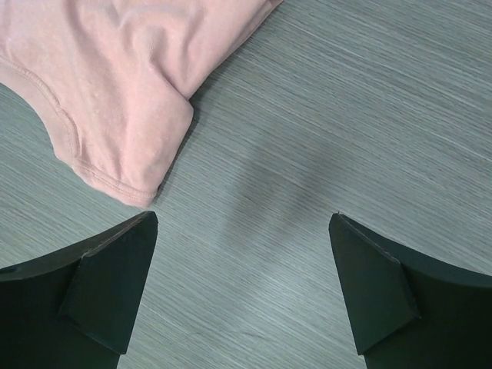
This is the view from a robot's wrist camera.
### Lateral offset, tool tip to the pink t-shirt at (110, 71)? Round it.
My estimate is 11 cm to the left.

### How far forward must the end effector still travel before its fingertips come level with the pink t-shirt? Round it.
The pink t-shirt is 15 cm ahead.

